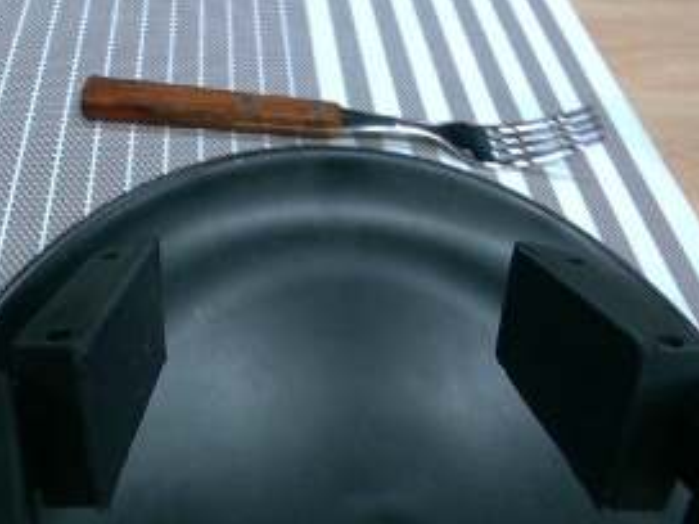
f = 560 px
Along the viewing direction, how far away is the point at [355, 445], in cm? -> 15.5 centimeters
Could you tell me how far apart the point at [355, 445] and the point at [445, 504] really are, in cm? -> 2.8 centimeters
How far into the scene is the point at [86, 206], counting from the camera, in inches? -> 7.2 inches
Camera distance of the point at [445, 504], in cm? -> 15.2 centimeters
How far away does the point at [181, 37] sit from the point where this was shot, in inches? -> 9.4 inches
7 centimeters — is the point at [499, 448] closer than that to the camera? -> no
